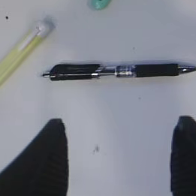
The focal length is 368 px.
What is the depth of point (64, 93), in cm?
35.8
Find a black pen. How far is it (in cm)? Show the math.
Position in the image: (119, 70)
Endpoints: (45, 72), (195, 71)
Apparent span = sqrt((195 - 45)^2 + (72 - 71)^2) = 150 px
Actual span ≈ 14.5 cm
Depth = focal length * actual span / apparent span = 368 * 14.5 / 150 = 35.6 cm
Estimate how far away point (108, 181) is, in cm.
34.5
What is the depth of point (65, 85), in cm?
35.8
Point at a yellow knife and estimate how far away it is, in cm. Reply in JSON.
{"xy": [3, 70], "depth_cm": 36.5}
